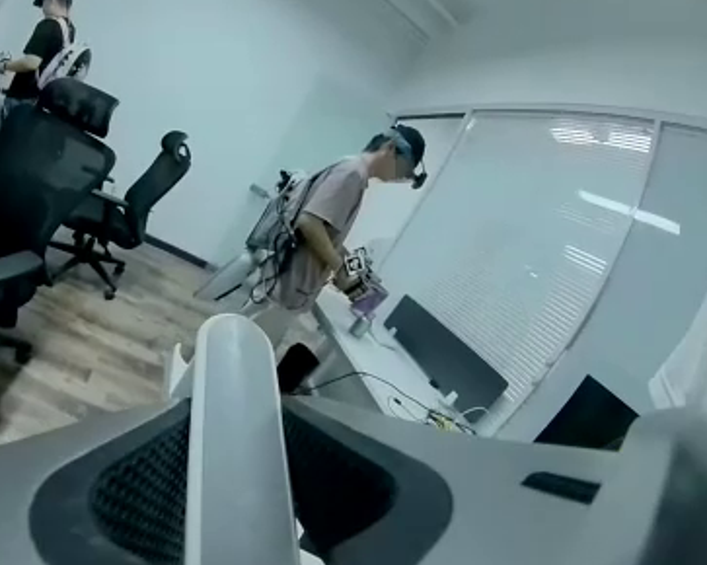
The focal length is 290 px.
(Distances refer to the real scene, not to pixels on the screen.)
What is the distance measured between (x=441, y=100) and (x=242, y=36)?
72.53 inches

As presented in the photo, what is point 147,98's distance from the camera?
1.805 metres

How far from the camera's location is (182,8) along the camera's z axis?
161.7 centimetres

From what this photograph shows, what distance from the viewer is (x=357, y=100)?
107.83 inches

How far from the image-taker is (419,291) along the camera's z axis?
1898 millimetres

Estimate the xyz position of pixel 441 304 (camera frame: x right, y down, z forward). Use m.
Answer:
(0.499, 0.128, 1.755)

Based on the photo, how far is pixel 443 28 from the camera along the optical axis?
105.47 inches

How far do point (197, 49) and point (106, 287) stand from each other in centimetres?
218.5

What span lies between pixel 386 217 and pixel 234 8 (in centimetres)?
230.5

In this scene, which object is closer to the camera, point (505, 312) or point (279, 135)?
point (505, 312)

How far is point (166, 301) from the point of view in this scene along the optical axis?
187.7 cm

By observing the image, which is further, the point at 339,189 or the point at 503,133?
the point at 503,133

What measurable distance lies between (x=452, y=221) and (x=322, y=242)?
3.468ft

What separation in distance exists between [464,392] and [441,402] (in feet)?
0.400

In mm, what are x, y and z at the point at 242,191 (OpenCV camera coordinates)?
(-1023, -874, 2581)

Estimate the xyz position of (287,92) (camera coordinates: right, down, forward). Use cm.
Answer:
(-51.3, -177.4, 239.2)

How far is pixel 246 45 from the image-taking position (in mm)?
2038

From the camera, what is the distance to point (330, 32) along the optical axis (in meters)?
2.336

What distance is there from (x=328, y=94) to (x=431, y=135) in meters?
1.066

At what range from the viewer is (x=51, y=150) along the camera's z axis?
60.2 centimetres

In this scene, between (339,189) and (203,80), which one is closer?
(339,189)
